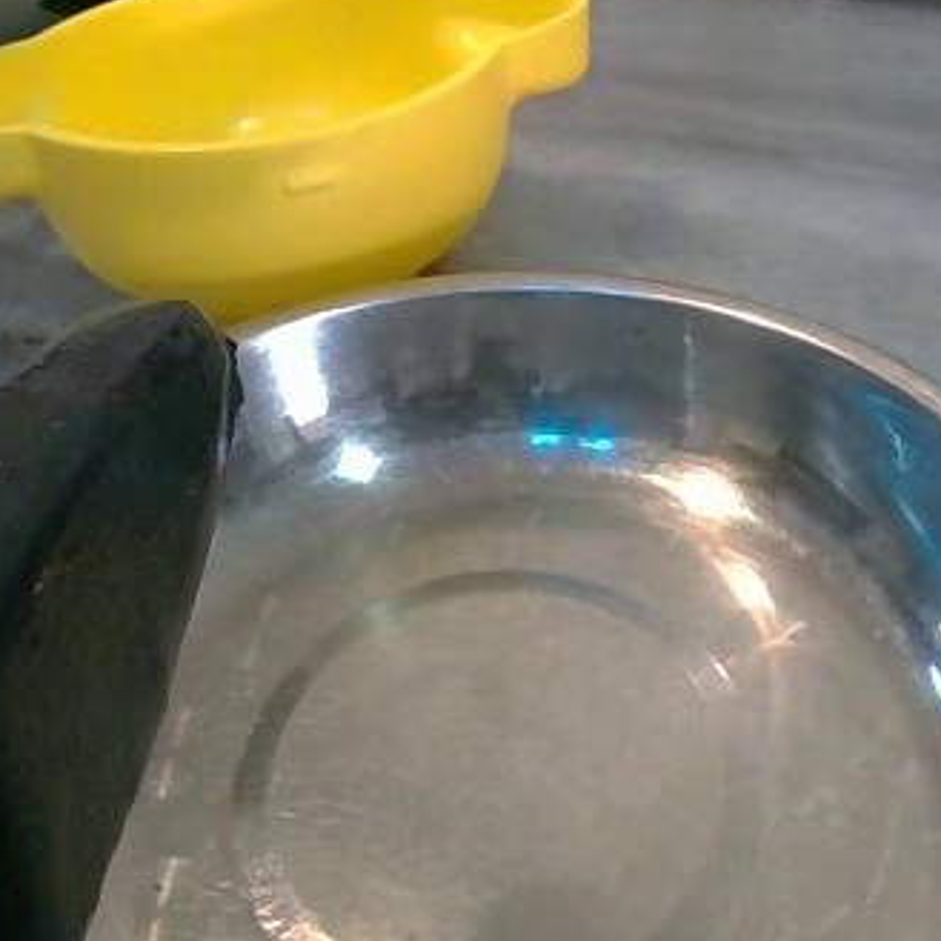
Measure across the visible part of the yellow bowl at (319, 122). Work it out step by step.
True size ≈ 11.6 cm
Endpoints: (33, 199), (588, 50)
Apparent size = √((588 − 33)² + (199 − 50)²) = 575 px
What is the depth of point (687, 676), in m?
0.171
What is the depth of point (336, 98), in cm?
30.2
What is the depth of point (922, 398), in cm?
17.4
